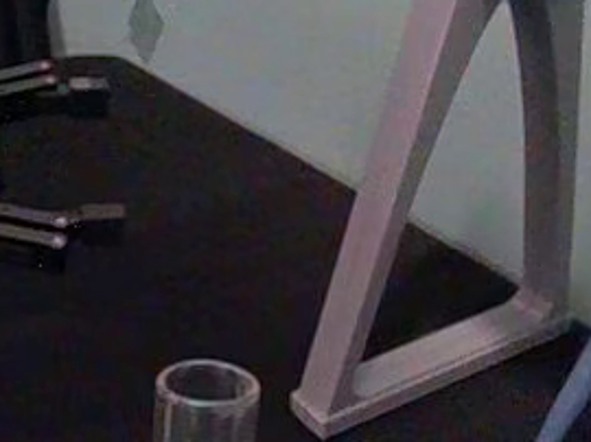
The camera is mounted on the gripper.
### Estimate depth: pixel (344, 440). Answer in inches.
About 15.5 inches

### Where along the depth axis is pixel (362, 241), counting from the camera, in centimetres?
About 36.5 centimetres

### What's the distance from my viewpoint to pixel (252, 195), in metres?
About 0.602 metres

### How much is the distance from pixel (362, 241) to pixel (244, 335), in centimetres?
About 11.9 centimetres

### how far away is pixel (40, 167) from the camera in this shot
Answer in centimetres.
About 62.8 centimetres

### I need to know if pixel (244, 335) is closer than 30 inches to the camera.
Yes

